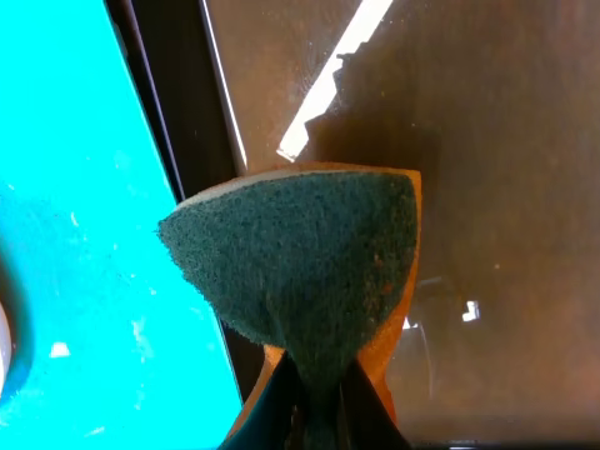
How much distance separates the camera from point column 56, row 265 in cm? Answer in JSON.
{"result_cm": 21.3}
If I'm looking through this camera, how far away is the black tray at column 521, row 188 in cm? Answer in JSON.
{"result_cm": 15.9}
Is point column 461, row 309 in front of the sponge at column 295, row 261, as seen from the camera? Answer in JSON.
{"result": false}
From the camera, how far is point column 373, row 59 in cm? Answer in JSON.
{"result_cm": 15.3}
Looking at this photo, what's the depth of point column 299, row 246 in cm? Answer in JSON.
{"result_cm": 8.4}
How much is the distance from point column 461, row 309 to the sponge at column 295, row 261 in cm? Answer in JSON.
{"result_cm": 12.7}
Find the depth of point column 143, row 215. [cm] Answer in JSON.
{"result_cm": 19.4}
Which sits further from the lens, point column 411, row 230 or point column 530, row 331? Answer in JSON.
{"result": "point column 530, row 331"}
